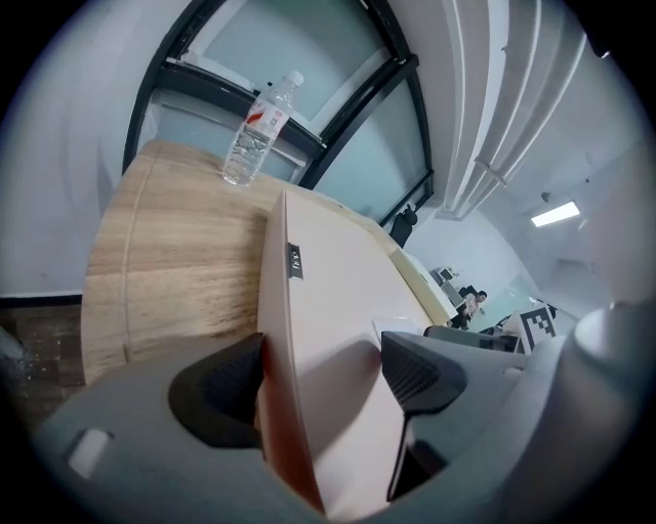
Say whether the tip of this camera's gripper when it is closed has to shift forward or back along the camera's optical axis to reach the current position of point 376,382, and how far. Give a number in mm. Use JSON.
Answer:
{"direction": "back", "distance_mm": 29}

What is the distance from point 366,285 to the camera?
0.437ft

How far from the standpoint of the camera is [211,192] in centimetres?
19.5

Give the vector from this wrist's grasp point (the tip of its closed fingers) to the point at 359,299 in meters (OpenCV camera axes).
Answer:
(0.017, -0.023, 0.008)

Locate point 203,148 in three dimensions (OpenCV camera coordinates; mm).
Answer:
(-563, -506, 494)

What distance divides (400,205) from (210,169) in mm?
2401

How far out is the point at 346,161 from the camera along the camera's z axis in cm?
103.9

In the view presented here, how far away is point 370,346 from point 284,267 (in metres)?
0.080

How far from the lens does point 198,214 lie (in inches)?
6.01

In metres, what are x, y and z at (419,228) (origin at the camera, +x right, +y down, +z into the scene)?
(1.896, -0.656, 2.893)

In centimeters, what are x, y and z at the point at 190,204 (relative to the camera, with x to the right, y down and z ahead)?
(-17.6, -7.2, 15.3)

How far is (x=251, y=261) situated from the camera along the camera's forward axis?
6.37 inches

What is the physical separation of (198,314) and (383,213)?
2.429 meters

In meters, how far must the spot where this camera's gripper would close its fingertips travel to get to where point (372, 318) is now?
0.028

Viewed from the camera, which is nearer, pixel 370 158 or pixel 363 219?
pixel 363 219

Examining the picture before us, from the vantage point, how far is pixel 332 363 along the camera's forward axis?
76 millimetres

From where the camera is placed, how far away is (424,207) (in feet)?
8.798

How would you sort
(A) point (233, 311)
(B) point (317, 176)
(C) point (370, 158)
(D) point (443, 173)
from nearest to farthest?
(A) point (233, 311), (B) point (317, 176), (C) point (370, 158), (D) point (443, 173)

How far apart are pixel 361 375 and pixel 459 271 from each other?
4335mm

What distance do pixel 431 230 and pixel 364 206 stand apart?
108.97 inches

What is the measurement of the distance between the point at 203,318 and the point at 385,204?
2.268 metres

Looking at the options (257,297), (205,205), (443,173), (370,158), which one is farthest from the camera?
(443,173)

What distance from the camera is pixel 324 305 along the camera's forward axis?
3.94 inches

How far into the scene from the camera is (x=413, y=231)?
287.6cm

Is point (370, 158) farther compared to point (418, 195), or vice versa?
point (418, 195)

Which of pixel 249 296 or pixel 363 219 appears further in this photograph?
pixel 363 219

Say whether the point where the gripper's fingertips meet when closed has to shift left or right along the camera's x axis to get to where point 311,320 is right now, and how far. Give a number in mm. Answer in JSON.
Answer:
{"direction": "left", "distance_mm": 18}
